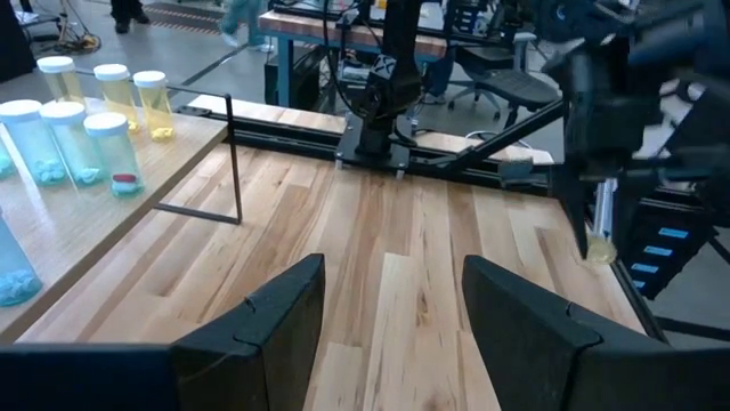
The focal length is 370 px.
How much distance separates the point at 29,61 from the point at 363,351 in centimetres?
358.4

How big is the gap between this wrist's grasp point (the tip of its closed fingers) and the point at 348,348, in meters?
0.287

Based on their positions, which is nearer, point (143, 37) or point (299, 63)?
point (299, 63)

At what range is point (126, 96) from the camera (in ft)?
1.152

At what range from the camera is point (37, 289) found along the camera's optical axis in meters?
0.215

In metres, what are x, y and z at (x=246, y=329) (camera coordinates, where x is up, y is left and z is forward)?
(-0.020, 0.020, 0.062)

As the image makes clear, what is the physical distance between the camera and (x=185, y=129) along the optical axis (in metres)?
0.384

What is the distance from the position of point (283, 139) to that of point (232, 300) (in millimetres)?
341

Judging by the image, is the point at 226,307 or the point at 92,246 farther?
the point at 226,307

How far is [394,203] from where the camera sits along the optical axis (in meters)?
0.571

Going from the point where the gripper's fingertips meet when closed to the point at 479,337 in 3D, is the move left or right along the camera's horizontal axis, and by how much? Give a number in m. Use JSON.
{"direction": "right", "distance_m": 0.019}

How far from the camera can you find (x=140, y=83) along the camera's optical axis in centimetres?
33.0

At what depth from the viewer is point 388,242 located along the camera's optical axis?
1.639ft

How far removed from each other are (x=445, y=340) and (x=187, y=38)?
13.992 ft

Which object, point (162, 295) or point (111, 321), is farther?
point (162, 295)

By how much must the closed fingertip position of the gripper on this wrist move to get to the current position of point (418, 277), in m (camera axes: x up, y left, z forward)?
(-0.066, -0.052, 0.345)

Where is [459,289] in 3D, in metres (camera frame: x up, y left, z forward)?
(-0.098, -0.111, 0.447)

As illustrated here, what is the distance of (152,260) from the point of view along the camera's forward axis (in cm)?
42.7

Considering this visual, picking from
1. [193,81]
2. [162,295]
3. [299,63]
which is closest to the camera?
[162,295]

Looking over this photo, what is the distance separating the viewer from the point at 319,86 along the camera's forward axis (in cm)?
248.3

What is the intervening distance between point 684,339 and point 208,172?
1.843 meters

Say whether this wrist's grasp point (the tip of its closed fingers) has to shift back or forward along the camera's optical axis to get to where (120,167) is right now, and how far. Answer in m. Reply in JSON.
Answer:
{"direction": "forward", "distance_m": 0.173}

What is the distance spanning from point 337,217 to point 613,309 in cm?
37.1

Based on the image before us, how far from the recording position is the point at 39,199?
27.7 centimetres

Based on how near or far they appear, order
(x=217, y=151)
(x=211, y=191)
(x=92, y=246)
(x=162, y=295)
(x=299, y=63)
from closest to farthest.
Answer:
(x=92, y=246)
(x=162, y=295)
(x=211, y=191)
(x=217, y=151)
(x=299, y=63)

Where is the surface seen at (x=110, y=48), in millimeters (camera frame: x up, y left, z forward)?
(1411, 2272, 3228)

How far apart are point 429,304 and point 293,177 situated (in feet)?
0.994
